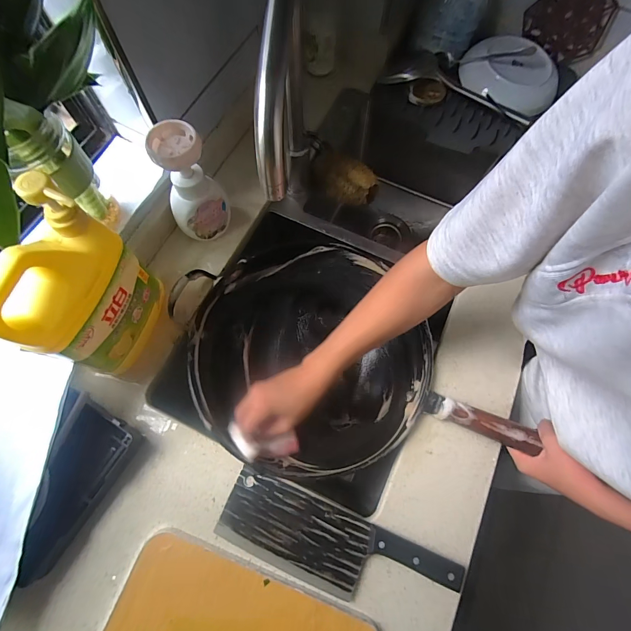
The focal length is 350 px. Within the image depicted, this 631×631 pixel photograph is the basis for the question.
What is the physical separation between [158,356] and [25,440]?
0.551 ft

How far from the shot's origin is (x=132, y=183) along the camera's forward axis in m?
0.562

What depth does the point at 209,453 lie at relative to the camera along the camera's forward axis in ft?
1.506

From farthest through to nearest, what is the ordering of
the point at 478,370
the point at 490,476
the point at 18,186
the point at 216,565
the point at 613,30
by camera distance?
1. the point at 613,30
2. the point at 478,370
3. the point at 490,476
4. the point at 216,565
5. the point at 18,186

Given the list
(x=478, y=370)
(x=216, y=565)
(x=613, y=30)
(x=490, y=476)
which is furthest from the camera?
(x=613, y=30)

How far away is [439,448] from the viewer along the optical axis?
1.546 ft

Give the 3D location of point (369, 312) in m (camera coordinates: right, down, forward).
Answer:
(0.064, -0.004, 0.403)

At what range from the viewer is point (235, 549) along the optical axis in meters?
0.426

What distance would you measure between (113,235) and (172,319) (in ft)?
0.530

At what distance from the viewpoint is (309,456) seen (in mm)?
500

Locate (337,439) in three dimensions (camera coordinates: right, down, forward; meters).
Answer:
(0.033, 0.188, 0.524)

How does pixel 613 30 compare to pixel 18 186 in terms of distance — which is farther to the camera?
pixel 613 30

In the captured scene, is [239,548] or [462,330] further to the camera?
[462,330]

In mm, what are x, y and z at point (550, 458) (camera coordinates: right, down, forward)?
(277, 168, 406)

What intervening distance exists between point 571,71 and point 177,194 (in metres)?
0.836

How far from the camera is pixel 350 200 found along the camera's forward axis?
0.612 m

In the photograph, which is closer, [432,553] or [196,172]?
[432,553]

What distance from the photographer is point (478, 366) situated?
0.508 meters

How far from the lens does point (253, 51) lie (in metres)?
0.558

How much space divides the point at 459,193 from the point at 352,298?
0.543 m

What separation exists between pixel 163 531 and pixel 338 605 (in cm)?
22.9

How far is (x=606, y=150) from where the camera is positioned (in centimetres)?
18.8

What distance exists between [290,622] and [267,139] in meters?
0.502
